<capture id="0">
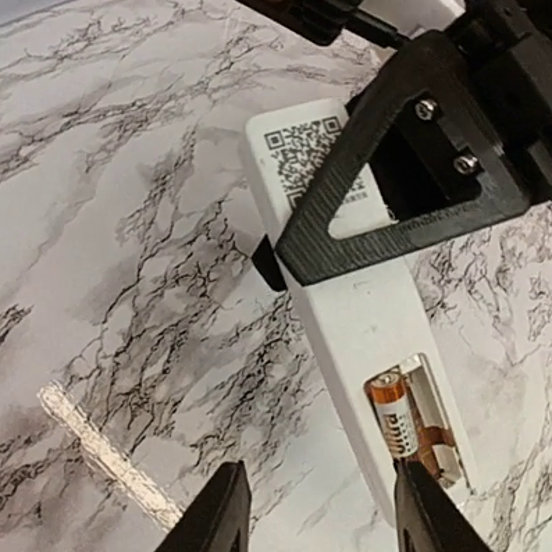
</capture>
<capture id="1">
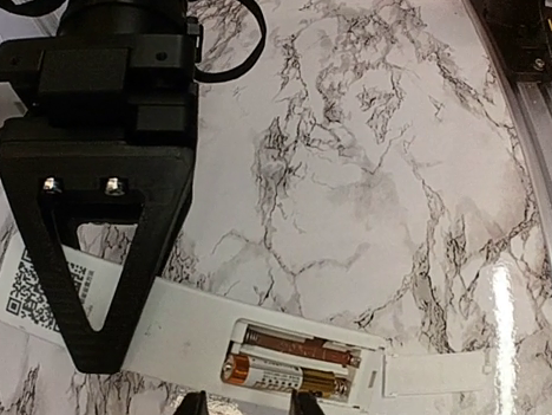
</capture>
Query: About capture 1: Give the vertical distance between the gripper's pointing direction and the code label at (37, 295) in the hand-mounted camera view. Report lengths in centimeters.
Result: up 0.6 cm
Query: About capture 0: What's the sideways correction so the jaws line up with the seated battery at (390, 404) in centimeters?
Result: right 2.0 cm
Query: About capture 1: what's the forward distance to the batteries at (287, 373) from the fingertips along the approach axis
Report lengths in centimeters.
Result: 3.2 cm
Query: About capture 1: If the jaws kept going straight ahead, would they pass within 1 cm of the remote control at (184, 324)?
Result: no
